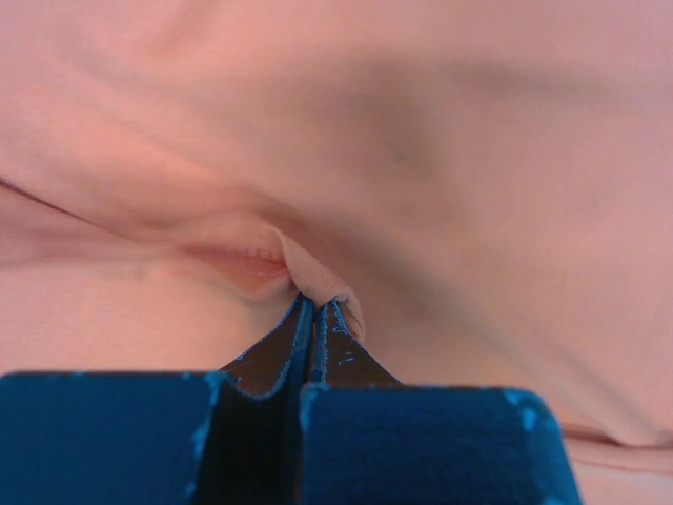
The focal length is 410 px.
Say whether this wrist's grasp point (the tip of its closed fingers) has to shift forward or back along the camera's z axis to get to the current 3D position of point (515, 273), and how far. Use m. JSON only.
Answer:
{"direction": "forward", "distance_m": 0.019}

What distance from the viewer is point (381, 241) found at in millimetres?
157

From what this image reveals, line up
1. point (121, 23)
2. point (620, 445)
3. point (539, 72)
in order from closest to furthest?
point (121, 23) → point (539, 72) → point (620, 445)

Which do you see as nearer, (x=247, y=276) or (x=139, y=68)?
(x=139, y=68)

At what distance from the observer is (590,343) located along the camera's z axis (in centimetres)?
18.6

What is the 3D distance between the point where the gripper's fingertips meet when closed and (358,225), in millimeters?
32

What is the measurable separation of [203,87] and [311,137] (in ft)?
0.125

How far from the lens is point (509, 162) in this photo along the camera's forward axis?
0.153m

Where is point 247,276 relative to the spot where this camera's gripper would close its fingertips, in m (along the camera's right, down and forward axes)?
(-0.027, -0.010, 0.004)

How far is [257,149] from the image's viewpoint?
0.140 metres

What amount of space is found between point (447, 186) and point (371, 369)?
0.301 feet

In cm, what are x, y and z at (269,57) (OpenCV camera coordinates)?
(-2.1, -6.3, 13.1)

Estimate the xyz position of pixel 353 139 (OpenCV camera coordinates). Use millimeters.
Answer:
(7, -40, 143)

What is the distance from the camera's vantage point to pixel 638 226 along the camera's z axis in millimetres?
169

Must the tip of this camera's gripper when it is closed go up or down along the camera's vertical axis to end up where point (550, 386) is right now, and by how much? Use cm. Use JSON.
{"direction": "down", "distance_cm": 4.3}

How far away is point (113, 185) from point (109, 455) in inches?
4.98

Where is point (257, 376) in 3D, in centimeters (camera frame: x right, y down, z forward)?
(-1.5, 2.3, 7.7)

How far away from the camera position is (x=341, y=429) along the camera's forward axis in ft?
0.102

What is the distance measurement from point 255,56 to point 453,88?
68 mm

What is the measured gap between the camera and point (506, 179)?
0.155 metres

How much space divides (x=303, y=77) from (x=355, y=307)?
0.284 feet

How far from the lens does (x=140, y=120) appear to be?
0.132m

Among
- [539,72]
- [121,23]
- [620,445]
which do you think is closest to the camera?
[121,23]

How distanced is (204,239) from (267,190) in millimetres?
29

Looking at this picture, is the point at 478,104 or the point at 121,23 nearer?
the point at 121,23

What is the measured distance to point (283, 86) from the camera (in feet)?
0.441

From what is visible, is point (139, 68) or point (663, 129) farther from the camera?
point (663, 129)
